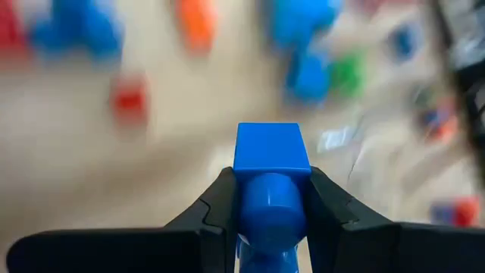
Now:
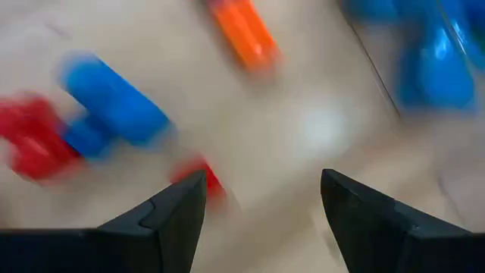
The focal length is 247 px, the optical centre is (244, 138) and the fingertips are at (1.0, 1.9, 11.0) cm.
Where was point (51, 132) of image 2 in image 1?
[16, 18]
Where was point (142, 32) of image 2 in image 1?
out of view
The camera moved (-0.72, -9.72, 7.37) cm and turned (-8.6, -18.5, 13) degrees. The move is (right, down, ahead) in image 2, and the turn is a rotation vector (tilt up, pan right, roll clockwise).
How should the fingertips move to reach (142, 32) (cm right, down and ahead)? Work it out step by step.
Match in image 1: out of view, so can't triangulate
Depth ≈ 21.1 cm
Right of the camera ≈ -8.8 cm
Down from the camera ≈ -9.2 cm
Offset = (right, down, depth) − fingertips = (-8.8, -9.2, 21.1) − (1.0, 1.9, 11.0) = (-9.8, -11.1, 10.1) cm
Would closing now pinch that exact spot? no
